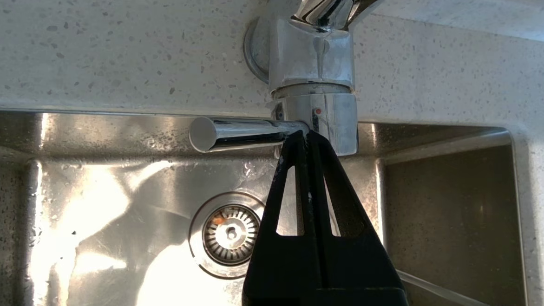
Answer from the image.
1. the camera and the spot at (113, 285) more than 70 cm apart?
No
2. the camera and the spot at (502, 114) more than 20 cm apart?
Yes
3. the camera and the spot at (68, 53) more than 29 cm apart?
No
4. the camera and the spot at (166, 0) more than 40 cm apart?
No
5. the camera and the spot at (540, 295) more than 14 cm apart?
Yes
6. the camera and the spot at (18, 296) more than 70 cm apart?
No
